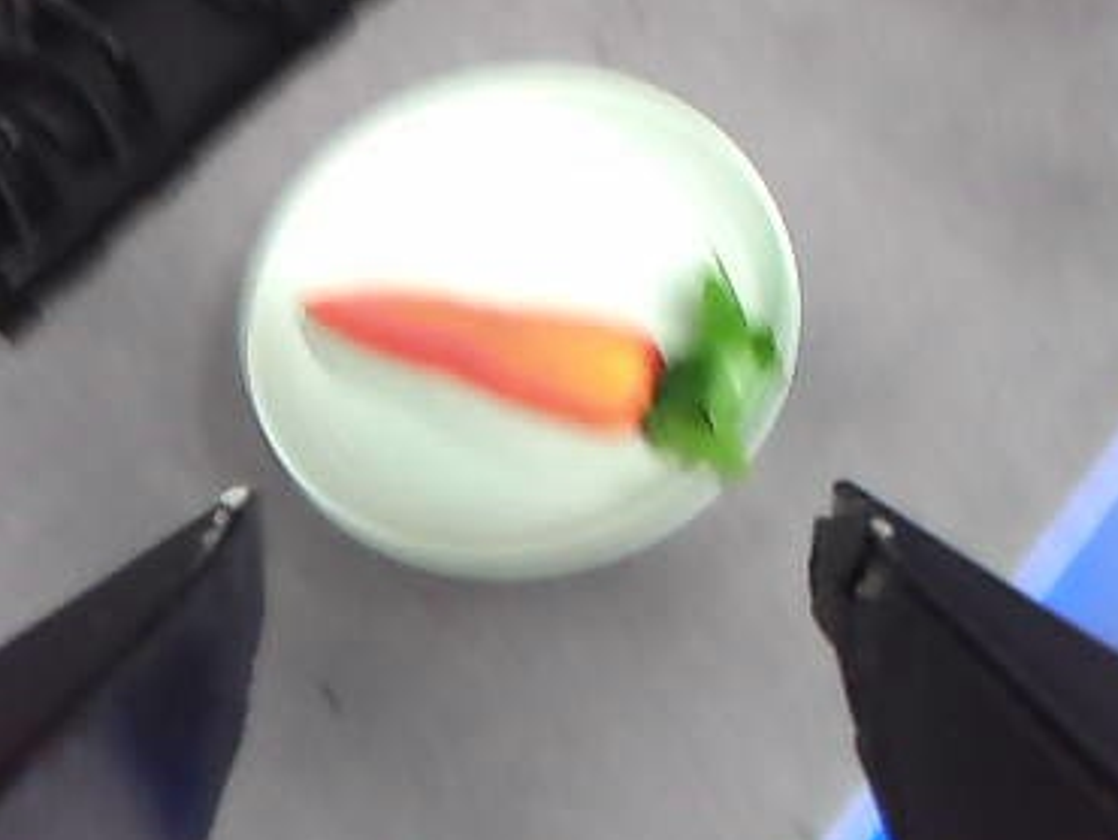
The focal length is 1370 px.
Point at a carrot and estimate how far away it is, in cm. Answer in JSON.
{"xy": [587, 373], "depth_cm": 47.9}
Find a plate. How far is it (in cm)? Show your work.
Position in the image: (518, 185)
Endpoints: (375, 546), (658, 92)
Apparent size = √((658 - 375)² + (546 - 92)²) = 535 px
Physical size ≈ 20.1 cm
Depth = focal length × physical size / apparent size = 1370 × 20.1 / 535 = 51.5 cm
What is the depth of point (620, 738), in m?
0.45
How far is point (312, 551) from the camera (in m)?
0.49
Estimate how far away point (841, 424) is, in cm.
48.6
